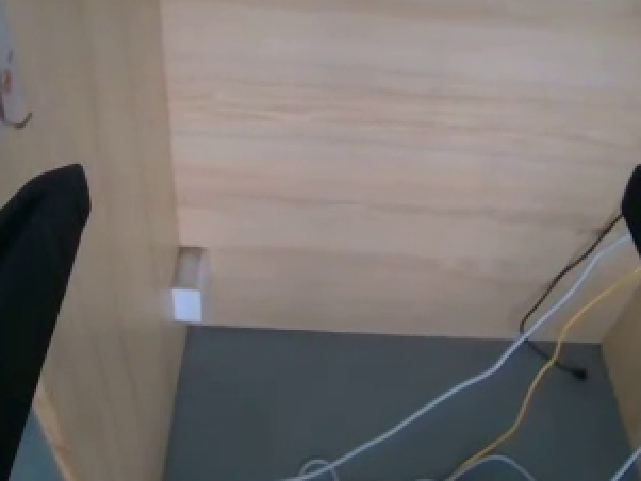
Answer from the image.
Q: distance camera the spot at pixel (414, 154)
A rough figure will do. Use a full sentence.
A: The spot at pixel (414, 154) sits 36 inches from the camera.
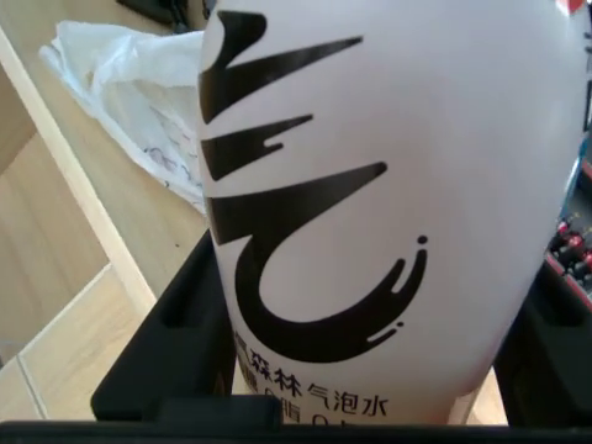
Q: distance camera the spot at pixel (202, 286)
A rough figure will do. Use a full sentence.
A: The spot at pixel (202, 286) sits 4 inches from the camera.
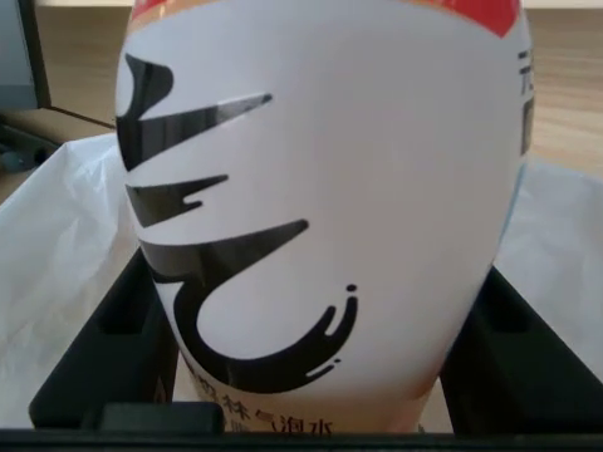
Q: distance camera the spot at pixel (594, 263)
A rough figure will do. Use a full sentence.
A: The spot at pixel (594, 263) sits 5 inches from the camera.
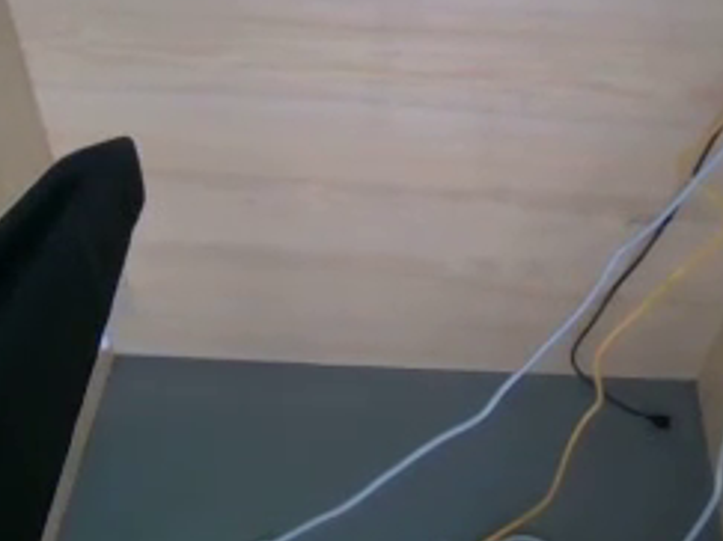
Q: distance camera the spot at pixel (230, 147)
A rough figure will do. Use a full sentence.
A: The spot at pixel (230, 147) sits 39 inches from the camera.
